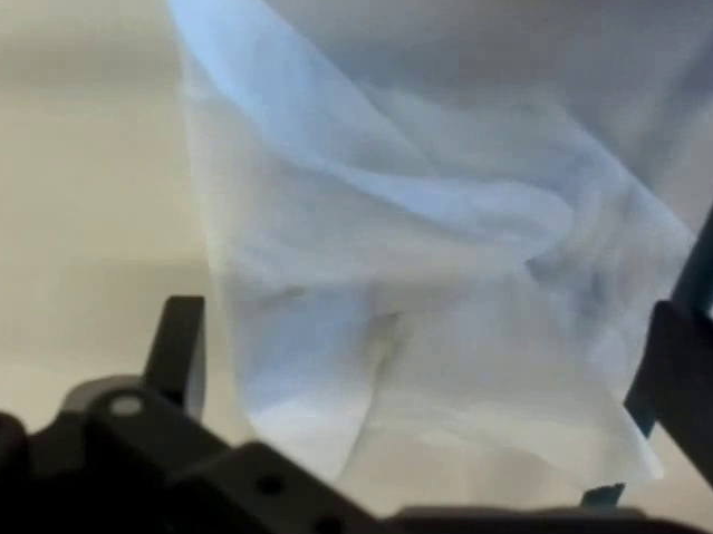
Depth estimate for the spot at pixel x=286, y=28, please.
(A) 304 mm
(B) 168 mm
(B) 168 mm

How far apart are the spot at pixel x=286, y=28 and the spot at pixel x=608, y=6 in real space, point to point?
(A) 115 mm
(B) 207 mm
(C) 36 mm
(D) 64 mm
(D) 64 mm

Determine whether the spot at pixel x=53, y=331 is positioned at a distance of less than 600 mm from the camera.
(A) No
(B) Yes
(B) Yes

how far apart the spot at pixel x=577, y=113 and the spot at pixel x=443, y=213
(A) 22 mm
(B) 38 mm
(B) 38 mm

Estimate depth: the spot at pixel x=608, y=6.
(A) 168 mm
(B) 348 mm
(A) 168 mm

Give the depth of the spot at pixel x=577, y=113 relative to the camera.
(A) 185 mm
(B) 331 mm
(A) 185 mm

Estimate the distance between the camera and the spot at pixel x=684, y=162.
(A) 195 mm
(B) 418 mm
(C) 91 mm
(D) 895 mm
(A) 195 mm

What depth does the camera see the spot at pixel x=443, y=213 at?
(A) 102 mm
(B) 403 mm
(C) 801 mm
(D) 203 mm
(D) 203 mm

